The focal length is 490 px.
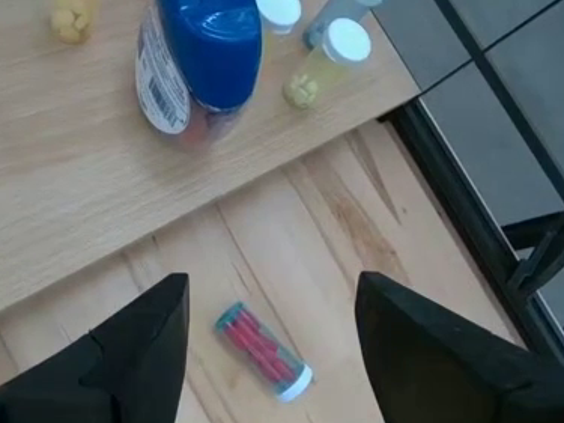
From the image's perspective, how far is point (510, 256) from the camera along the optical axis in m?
0.41

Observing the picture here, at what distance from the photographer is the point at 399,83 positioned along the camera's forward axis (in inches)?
14.41

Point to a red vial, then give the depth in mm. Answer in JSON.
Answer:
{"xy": [263, 346], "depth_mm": 296}

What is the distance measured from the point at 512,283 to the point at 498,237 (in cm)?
3.8

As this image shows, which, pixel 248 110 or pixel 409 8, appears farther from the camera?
pixel 409 8

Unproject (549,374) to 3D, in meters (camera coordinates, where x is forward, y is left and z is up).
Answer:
(0.067, -0.034, -0.021)

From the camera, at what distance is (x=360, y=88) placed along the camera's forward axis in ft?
1.14

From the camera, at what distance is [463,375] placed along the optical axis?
0.223 ft

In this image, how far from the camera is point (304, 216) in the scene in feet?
1.16

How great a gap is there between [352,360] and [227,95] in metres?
0.21

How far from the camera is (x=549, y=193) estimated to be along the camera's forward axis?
5.943ft

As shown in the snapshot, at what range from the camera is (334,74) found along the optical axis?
28.3cm

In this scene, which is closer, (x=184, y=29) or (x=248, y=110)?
(x=184, y=29)

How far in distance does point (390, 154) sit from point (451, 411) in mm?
346

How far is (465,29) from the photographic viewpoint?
6.085 feet

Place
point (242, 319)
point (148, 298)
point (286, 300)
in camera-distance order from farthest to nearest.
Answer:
point (286, 300)
point (242, 319)
point (148, 298)

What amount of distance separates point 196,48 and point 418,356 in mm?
161

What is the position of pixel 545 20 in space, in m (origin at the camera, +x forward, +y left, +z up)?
(2.101, -1.062, 0.779)
